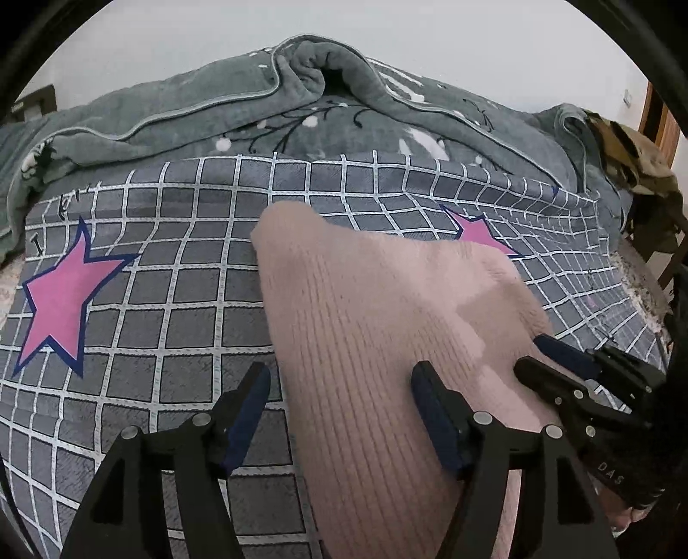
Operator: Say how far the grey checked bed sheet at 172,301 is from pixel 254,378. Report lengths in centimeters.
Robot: 12.0
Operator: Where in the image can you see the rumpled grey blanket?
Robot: 301,99
